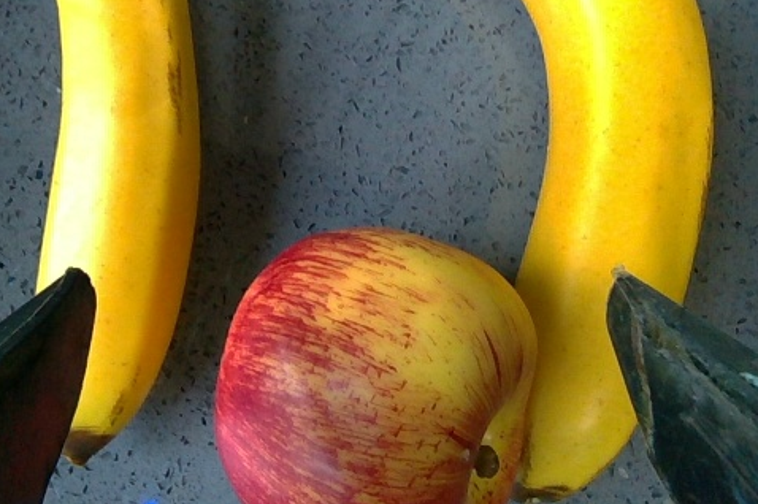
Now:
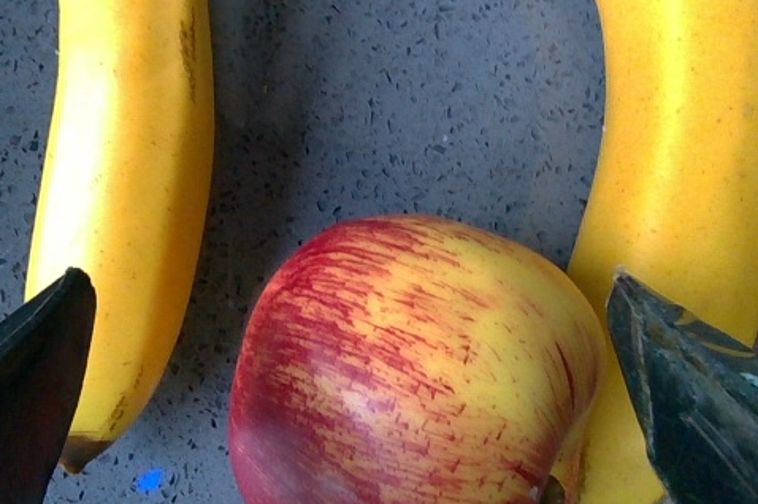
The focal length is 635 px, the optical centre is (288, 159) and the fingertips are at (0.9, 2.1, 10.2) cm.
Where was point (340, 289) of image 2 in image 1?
[305, 290]
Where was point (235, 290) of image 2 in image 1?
[221, 300]
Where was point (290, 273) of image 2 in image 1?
[265, 280]
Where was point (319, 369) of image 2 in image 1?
[287, 357]
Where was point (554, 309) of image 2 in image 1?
[484, 303]
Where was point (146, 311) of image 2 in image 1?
[142, 318]
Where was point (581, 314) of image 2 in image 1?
[510, 308]
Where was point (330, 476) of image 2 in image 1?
[297, 446]
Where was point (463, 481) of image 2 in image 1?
[405, 443]
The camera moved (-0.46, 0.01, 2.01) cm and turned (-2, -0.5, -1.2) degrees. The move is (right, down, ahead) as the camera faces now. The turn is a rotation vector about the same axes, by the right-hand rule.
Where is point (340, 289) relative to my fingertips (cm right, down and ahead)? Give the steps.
Same point in image 1: (305, 290)
Lens distortion: small
Without the rotation = (305, 290) rotated by (2, 0.5, 1.2) degrees = (308, 267)
Shift in x = 308 - 340 = -32 px
Pixels from centre = 308 - 288 = 20 px
Depth = (focal length * move right - pixels from centre * move ahead) / shift = (635 * (-0.46) - 20 * 2.01) / (-32) = (-292.1 - 40.2) / (-32) = -332.3 / (-32) = 10.4 cm
Right of the camera = (x - centre x) * depth / focal length = (340 - 288) * 10.4 / 635 = 0.9 cm
Down from the camera = (y - centre y) * depth / focal length = (289 - 159) * 10.4 / 635 = 2.1 cm
Offset = (right, down, depth) - fingertips = (0.9, 2.1, 10.4) - (0.9, 2.1, 10.2) = (0.0, 0.0, 0.2) cm
If I closed now, would that point be between the fingertips? yes
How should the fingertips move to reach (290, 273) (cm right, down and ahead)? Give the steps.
Same point in image 1: (265, 280)
Lens distortion: small
Without the rotation = (265, 280) rotated by (2, 0.5, 1.2) degrees = (268, 257)
Shift in x = 268 - 290 = -22 px
Pixels from centre = 268 - 288 = -20 px
Depth = (focal length * move right - pixels from centre * move ahead) / shift = (635 * (-0.46) - (-20) * 2.01) / (-22) = (-292.1 - (-40.2)) / (-22) = -251.9 / (-22) = 11.5 cm
Right of the camera = (x - centre x) * depth / focal length = (290 - 288) * 11.5 / 635 = 0.0 cm
Down from the camera = (y - centre y) * depth / focal length = (273 - 159) * 11.5 / 635 = 2.1 cm
Offset = (right, down, depth) - fingertips = (0.0, 2.1, 11.5) - (0.9, 2.1, 10.2) = (-0.9, 0.0, 1.3) cm
If I closed now, would that point be between the fingertips? maybe
